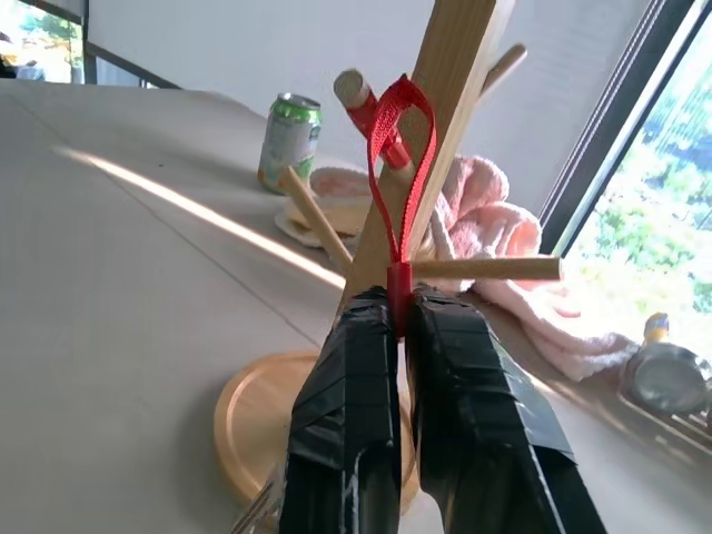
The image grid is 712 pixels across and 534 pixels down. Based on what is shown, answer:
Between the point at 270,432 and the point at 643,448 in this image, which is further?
the point at 643,448

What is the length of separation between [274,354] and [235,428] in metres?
0.06

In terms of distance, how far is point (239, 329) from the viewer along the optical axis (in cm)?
32.7

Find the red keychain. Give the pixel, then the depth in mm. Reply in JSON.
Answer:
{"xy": [399, 150], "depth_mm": 136}

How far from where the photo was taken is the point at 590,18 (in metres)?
0.61

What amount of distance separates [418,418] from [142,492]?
19.5cm

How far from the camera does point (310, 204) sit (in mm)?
207

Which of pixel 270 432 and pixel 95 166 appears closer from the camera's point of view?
pixel 270 432

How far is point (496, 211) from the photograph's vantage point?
0.47m

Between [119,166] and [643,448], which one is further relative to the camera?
[119,166]

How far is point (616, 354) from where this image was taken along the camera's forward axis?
41.7 cm

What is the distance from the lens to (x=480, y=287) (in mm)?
464

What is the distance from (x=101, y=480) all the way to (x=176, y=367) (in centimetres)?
8.1

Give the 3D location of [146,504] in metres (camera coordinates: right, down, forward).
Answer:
(-0.097, 0.113, 0.206)

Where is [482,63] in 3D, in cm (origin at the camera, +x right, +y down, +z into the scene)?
(4.4, -6.7, 14.4)

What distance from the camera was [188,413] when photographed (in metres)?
0.26

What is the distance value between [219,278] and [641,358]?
1.294ft

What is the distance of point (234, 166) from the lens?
0.60 metres
